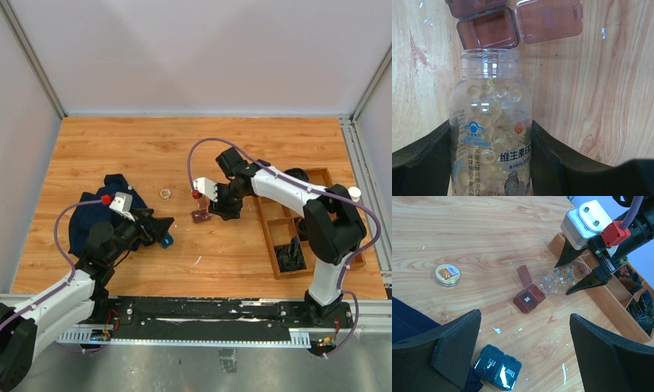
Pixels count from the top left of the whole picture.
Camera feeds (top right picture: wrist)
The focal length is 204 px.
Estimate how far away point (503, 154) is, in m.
0.10
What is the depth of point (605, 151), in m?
0.21
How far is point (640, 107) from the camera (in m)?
0.19
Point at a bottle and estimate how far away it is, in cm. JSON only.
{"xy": [492, 130], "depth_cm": 10.4}
